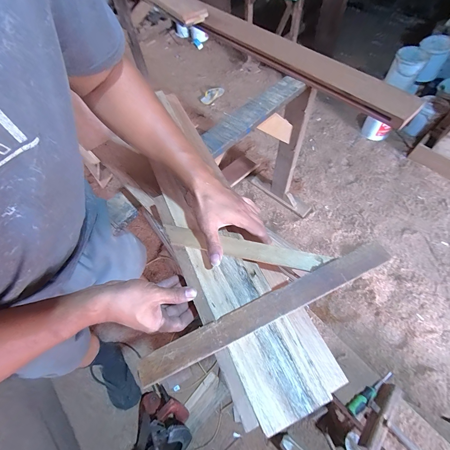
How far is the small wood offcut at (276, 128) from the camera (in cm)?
96.5
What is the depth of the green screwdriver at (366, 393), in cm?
74.5
